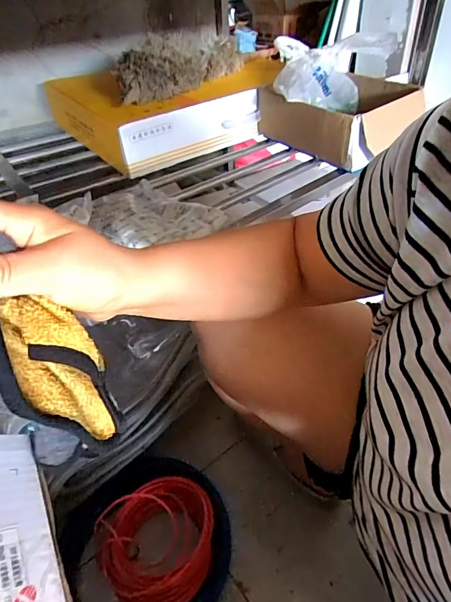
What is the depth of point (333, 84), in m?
0.837
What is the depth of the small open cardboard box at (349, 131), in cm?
89.0
